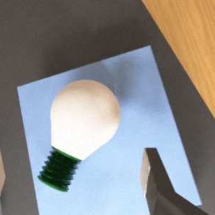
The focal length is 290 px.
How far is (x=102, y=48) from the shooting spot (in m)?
0.315

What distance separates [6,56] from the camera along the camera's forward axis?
330mm

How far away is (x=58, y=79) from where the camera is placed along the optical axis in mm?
257

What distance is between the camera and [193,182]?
22.4 centimetres

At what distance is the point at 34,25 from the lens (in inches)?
13.14

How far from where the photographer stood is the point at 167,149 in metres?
0.232

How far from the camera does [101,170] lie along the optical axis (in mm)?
235
